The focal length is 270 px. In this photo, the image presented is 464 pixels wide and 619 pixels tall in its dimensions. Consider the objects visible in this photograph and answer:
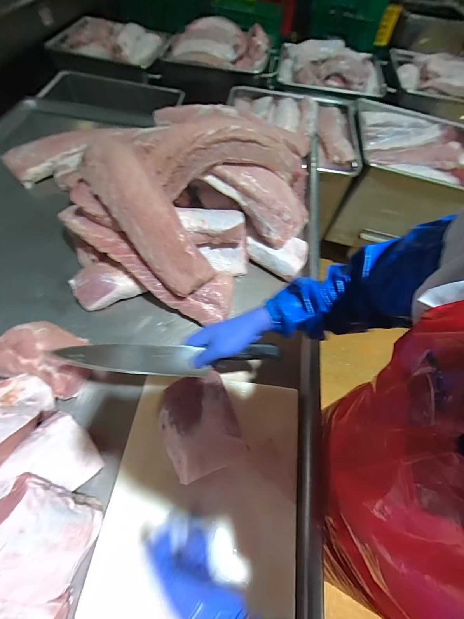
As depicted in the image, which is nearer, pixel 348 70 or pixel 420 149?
pixel 420 149

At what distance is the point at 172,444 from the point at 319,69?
213.9cm

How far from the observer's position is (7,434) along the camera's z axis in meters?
0.396

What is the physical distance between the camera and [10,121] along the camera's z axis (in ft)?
3.307

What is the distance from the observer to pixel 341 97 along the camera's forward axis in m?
1.611

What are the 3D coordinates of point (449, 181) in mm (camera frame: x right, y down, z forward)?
(972, -573, 1225)

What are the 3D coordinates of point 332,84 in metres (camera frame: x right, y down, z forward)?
(0.593, -1.324, 1.608)

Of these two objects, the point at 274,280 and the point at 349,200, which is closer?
the point at 274,280

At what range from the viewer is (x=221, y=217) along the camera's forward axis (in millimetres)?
624

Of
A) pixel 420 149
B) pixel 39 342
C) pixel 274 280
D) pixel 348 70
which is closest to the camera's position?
pixel 39 342

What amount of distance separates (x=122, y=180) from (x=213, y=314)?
32.3 centimetres

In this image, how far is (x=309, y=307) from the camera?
0.420 metres

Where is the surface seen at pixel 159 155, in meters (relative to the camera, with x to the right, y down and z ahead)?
(-0.151, -0.322, 0.573)

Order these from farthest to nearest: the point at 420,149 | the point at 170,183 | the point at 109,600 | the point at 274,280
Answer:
the point at 420,149 → the point at 274,280 → the point at 170,183 → the point at 109,600

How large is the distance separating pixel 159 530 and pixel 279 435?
9.57 inches

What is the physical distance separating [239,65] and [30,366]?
2.058 meters

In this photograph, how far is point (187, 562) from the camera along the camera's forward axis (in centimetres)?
38.3

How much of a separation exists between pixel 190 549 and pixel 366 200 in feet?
4.637

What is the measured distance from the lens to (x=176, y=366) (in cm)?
45.0

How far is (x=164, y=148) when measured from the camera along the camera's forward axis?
571 mm

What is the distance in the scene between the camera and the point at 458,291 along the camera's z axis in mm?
211

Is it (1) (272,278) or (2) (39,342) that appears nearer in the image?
(2) (39,342)

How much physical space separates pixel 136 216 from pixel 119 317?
0.236m
